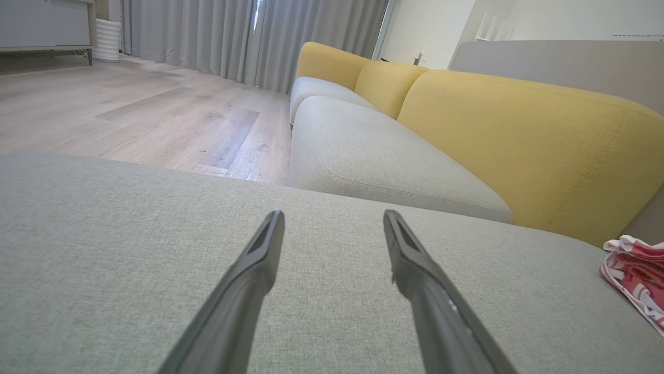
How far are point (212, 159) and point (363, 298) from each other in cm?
115.1

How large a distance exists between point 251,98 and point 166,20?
1520 millimetres

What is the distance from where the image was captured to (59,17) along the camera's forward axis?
160.5cm

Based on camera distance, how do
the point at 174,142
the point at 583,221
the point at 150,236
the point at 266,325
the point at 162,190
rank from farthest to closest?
the point at 174,142 > the point at 583,221 > the point at 162,190 > the point at 150,236 > the point at 266,325

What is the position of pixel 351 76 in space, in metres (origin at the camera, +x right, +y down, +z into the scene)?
(0.197, -1.214, 2.522)

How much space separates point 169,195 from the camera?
261 millimetres

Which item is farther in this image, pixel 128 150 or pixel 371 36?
pixel 371 36

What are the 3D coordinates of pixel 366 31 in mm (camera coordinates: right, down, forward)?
(433, -2080, 3123)

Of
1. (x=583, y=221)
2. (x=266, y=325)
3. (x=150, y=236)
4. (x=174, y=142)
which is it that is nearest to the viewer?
(x=266, y=325)

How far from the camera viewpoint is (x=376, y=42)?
320.1cm

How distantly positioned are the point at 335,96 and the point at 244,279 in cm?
168.4

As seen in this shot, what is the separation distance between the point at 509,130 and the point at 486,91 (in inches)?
9.08

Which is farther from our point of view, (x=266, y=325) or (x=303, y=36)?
(x=303, y=36)

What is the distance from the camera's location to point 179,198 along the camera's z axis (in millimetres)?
258

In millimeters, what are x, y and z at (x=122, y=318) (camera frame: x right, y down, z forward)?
(-119, 68, 139)

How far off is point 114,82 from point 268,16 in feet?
6.248

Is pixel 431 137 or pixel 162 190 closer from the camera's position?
pixel 162 190

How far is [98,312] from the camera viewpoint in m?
0.139

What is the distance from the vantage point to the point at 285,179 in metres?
1.181

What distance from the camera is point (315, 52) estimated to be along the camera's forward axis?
244.8 cm

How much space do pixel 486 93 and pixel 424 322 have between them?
110.0 centimetres

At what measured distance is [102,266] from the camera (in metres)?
0.164

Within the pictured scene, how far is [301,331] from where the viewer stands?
161mm
